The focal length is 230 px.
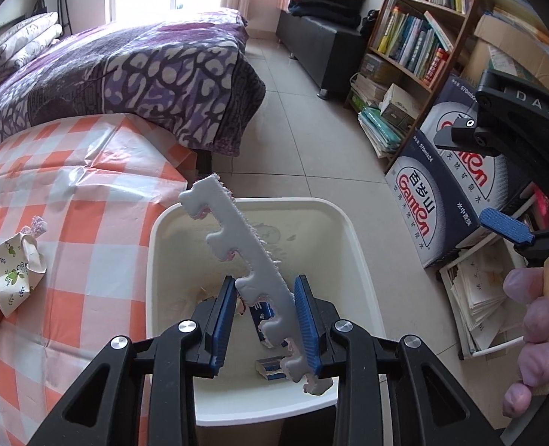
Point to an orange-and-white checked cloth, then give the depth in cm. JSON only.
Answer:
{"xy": [68, 211], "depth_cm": 19.5}

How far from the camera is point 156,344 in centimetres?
7.0

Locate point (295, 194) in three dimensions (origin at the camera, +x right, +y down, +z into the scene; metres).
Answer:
(0.058, -0.080, 0.637)

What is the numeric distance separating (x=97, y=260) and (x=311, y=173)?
62.7cm

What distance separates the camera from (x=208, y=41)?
1.193 ft

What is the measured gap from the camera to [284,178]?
2.170 ft

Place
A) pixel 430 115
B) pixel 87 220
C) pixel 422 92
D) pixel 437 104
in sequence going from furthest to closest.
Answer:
pixel 422 92 > pixel 430 115 > pixel 437 104 > pixel 87 220

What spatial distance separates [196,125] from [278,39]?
7.053 ft

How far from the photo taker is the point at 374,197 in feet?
2.291

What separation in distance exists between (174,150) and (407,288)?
673 mm

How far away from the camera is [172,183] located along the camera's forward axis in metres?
0.274

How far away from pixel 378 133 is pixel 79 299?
35.25 inches

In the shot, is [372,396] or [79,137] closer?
[372,396]

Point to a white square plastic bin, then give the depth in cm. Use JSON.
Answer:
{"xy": [341, 218], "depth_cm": 27.1}

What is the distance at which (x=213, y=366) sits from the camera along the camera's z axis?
63 mm

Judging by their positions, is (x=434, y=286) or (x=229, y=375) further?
(x=434, y=286)

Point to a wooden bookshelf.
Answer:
(416, 43)

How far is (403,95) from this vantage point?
660mm

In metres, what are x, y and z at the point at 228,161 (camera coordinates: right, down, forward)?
(-0.135, -0.184, 0.660)

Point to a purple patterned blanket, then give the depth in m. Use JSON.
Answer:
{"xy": [128, 73], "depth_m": 0.315}

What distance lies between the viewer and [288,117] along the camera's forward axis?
870 millimetres
